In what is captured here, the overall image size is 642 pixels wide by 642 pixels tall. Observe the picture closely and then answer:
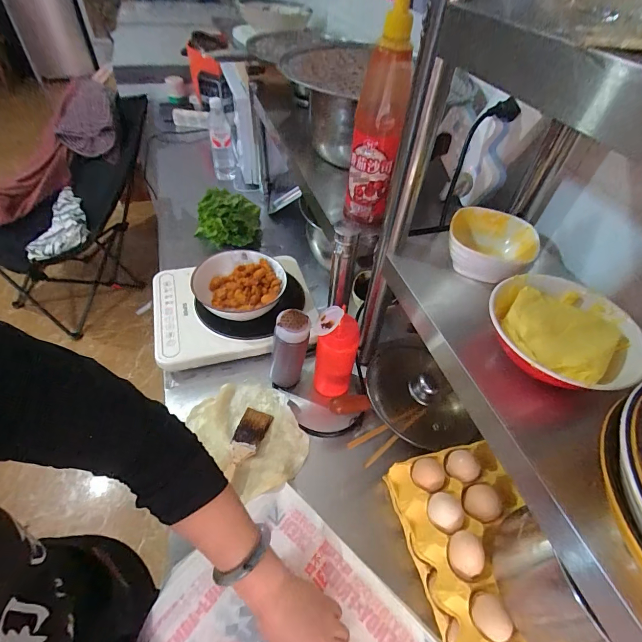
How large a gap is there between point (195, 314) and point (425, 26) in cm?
55.8

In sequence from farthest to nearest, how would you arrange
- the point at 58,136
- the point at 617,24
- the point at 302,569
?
the point at 58,136, the point at 302,569, the point at 617,24

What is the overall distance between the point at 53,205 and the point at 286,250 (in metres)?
1.253

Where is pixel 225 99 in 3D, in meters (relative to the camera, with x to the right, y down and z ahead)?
(-0.318, -0.737, 1.182)

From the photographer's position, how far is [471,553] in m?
0.407

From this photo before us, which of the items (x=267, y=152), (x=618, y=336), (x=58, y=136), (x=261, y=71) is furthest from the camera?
(x=58, y=136)

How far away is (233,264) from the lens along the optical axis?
73.8cm

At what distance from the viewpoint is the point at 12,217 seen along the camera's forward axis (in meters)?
1.392

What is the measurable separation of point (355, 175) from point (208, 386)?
0.429 metres

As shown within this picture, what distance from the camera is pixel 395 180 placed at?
0.471 meters

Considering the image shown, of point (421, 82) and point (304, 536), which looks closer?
point (421, 82)

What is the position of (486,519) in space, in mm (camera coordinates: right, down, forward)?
(207, 249, 445)

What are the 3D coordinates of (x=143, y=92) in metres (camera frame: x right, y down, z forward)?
(-0.715, -0.920, 1.432)

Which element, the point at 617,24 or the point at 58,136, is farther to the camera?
the point at 58,136

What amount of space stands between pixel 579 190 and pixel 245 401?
0.582 metres

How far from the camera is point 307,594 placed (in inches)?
14.94

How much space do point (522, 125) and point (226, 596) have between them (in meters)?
0.722

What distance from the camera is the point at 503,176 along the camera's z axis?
1.714 ft

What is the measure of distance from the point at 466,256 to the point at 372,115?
23.5cm

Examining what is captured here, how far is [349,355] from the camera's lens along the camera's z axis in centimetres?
53.0

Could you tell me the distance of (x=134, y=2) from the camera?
6.432ft

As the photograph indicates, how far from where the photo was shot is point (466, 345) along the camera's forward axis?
1.618 ft

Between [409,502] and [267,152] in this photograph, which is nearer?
[409,502]
